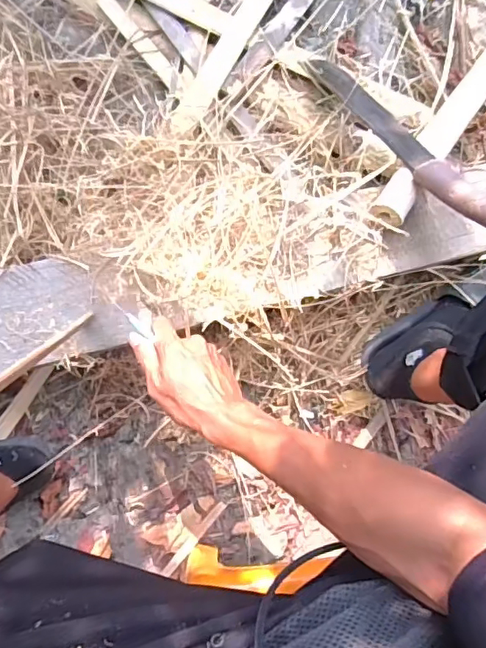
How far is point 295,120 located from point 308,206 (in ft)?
0.70

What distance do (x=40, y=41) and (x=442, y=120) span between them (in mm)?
549

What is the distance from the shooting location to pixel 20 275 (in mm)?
585

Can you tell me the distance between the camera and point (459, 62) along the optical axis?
31.66 inches

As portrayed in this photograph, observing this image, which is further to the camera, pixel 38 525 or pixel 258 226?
pixel 38 525

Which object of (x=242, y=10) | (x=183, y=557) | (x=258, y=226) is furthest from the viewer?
(x=242, y=10)

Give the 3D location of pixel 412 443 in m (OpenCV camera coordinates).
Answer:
(0.230, 0.161, 0.738)

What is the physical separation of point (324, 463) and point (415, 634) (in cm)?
12.1

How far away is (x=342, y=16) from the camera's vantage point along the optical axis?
0.80m

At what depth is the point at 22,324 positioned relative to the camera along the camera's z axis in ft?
1.90

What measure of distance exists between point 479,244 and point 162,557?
55.3 centimetres

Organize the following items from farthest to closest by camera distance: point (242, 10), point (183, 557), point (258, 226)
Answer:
point (242, 10), point (183, 557), point (258, 226)

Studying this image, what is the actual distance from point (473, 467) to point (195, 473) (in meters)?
0.42

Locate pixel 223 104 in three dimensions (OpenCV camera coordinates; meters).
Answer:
(-0.026, -0.285, 0.712)

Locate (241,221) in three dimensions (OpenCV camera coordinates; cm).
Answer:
(-0.2, -10.9, 58.3)

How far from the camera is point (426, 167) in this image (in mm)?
581

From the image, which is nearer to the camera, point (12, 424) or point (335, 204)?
point (335, 204)

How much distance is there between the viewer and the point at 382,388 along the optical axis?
663 mm

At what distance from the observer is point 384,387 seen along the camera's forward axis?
2.165 feet

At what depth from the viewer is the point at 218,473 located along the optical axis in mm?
734

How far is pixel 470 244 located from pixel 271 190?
0.24 m

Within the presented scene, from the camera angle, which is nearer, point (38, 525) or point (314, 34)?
point (38, 525)

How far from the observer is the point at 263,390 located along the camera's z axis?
2.384 ft
